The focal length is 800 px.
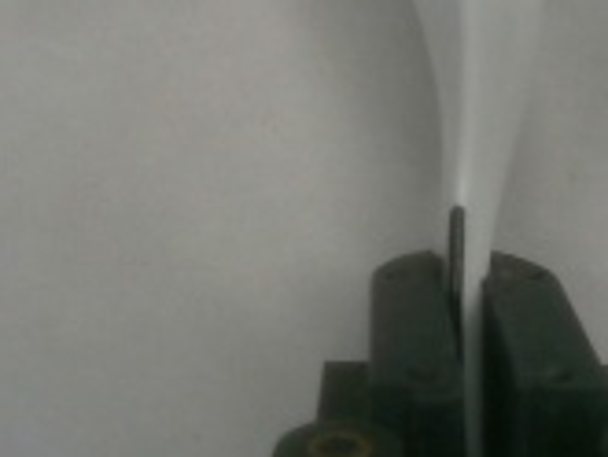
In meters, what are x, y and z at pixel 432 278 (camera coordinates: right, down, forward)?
(0.015, 0.006, 0.090)

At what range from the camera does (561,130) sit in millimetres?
114

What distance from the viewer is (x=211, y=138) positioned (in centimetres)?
12.0

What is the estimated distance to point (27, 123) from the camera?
123 mm

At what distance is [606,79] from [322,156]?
1.71 inches

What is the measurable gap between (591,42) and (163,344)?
0.251 feet

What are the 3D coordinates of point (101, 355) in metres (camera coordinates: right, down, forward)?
(-0.028, 0.018, 0.116)

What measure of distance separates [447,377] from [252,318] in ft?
0.16

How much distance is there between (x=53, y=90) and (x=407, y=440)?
0.08 m

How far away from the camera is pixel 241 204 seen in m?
0.12

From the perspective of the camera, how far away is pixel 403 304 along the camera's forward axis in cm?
8.5

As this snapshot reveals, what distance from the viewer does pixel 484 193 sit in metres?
0.09

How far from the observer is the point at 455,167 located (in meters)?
0.10

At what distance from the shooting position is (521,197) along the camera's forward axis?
0.11 metres

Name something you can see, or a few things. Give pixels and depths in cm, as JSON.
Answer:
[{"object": "white plastic spoon", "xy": [473, 57], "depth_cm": 9.7}]
